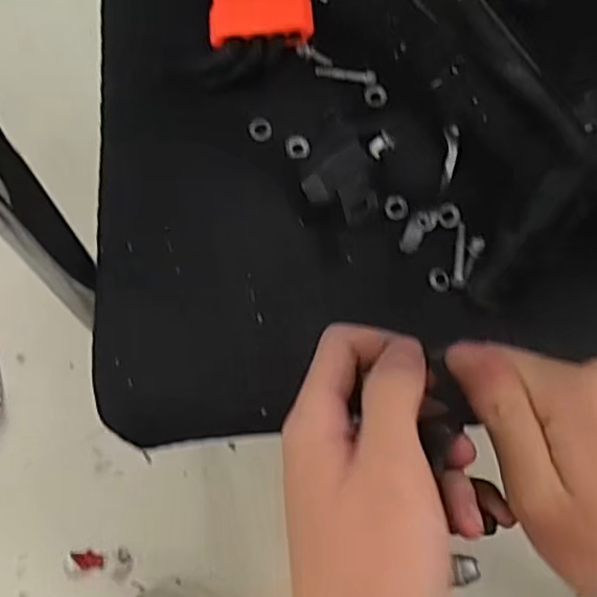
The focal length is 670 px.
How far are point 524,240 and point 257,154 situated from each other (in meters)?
0.142

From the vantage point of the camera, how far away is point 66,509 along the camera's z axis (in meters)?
0.755

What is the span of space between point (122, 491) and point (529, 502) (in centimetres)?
61.2

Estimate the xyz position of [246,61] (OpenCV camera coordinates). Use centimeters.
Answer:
(-2.8, -12.7, 35.3)

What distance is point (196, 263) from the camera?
1.095ft

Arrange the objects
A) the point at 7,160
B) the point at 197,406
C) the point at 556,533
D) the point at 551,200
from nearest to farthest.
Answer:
the point at 556,533
the point at 7,160
the point at 551,200
the point at 197,406

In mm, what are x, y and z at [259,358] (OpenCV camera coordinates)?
(-19, 29, 331)

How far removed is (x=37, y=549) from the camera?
0.752m

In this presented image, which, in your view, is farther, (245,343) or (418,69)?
(418,69)

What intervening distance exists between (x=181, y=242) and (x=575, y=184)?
7.51 inches

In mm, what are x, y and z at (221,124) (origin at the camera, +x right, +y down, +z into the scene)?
(-41, -92, 352)

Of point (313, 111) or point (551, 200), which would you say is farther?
point (313, 111)

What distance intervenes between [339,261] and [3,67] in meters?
0.535

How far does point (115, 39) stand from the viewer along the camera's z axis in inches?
15.29

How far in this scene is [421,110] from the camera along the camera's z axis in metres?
0.355

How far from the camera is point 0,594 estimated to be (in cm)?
74.0

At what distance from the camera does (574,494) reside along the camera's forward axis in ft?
0.748

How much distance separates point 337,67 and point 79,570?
62.7 centimetres

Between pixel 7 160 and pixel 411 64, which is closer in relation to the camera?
pixel 7 160

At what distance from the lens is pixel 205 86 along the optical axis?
358 millimetres

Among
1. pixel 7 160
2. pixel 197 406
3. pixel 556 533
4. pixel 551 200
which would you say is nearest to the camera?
pixel 556 533

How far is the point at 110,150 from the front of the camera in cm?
37.1

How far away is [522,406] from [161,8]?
294mm
